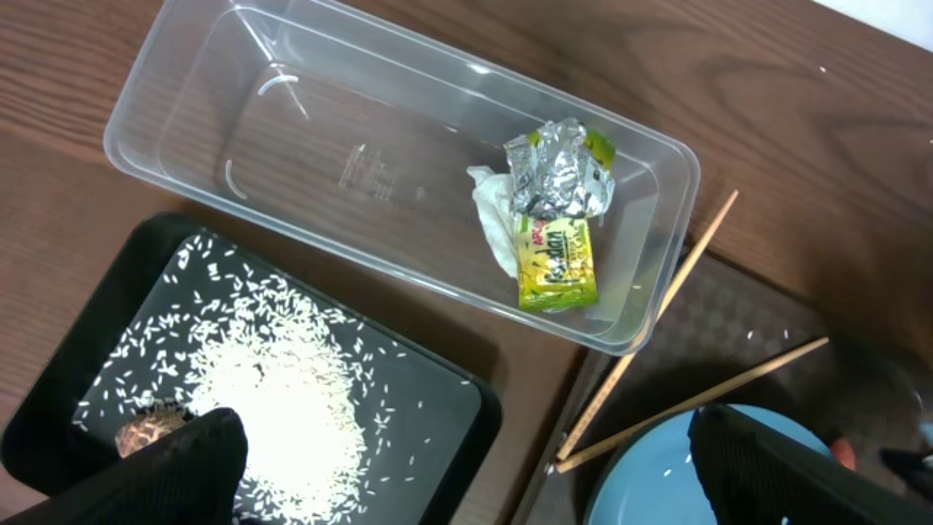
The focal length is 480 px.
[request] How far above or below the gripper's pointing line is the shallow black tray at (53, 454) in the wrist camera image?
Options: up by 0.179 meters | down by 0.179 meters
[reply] down by 0.179 meters
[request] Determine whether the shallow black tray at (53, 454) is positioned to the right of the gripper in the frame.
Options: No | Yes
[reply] No
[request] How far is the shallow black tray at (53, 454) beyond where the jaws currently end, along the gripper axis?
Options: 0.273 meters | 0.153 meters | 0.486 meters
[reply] 0.153 meters
